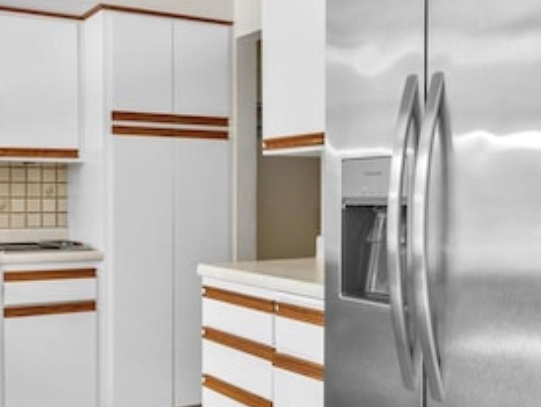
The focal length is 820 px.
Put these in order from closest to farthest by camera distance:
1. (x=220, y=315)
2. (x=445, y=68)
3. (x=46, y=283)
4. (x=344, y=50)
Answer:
(x=445, y=68) → (x=344, y=50) → (x=220, y=315) → (x=46, y=283)

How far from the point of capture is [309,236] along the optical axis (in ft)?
17.8

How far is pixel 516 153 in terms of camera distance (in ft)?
5.24

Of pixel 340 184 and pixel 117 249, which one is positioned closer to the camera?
pixel 340 184

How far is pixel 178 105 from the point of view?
4366mm

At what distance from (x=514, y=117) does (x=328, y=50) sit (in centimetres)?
68

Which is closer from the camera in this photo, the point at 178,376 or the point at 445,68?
the point at 445,68

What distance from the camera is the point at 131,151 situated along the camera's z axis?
4.22 m

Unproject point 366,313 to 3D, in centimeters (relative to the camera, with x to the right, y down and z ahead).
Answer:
(23, 27, 200)

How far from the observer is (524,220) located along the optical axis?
5.18ft

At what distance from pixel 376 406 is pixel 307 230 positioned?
3464 millimetres

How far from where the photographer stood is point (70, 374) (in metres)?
4.13

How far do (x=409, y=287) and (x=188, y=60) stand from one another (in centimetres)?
284

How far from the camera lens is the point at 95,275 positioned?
4194 millimetres

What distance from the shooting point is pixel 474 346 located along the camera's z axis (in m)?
1.68

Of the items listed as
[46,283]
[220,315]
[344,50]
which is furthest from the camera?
[46,283]

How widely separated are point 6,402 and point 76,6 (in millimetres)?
1976

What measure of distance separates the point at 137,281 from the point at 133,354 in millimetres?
371

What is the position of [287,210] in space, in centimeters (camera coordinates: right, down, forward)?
(11, 5, 533)

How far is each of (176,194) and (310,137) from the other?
4.44ft

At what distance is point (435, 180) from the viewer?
176 cm

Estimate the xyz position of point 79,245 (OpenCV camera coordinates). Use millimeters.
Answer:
(-1018, 228, 4437)
